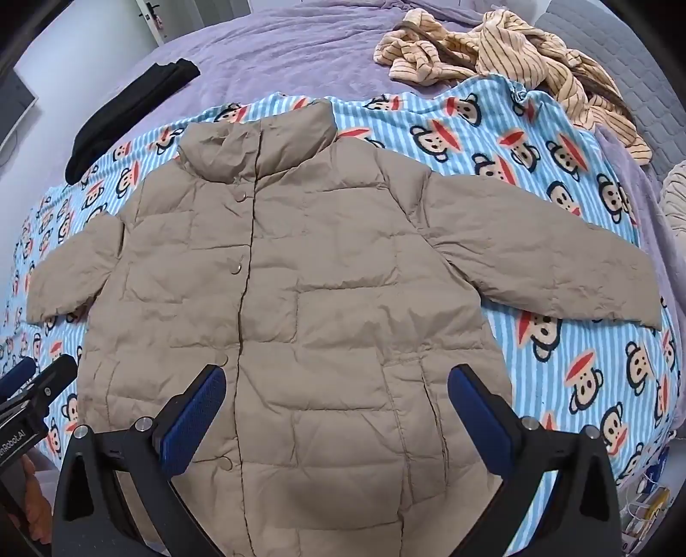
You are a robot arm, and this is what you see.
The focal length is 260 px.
How far away does the spot at pixel (155, 165) sit from the point where this was shot? Reply in plain English.
Answer:
35.7 cm or so.
Give me the depth of the spot at pixel (275, 317). Reply in plain English.
Answer:
I'd estimate 25.2 cm.
Please compute the straight-line distance between the spot at pixel (356, 483) and the spot at pixel (527, 348). Reply in plain English.
Answer:
The distance is about 23.6 cm.
